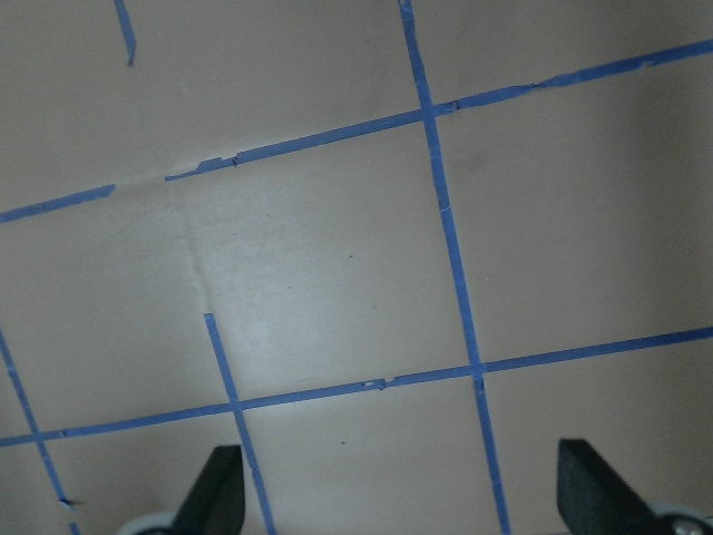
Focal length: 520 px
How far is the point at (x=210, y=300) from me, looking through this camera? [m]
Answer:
0.509
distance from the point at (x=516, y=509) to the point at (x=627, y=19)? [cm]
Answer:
45.6
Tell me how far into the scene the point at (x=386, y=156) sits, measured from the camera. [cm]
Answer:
45.6
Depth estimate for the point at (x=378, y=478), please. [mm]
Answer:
531
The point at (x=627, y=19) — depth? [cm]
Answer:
40.8
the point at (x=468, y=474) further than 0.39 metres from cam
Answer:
Yep
